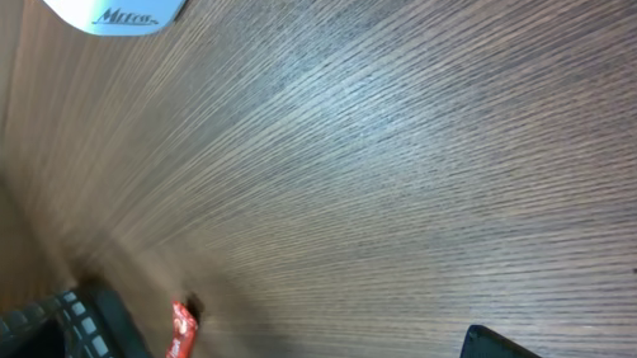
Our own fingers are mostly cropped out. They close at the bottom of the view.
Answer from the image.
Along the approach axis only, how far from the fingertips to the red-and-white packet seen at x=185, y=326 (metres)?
0.259 metres
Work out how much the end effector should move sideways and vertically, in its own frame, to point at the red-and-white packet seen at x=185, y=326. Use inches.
left: 3.2 inches / down: 9.2 inches
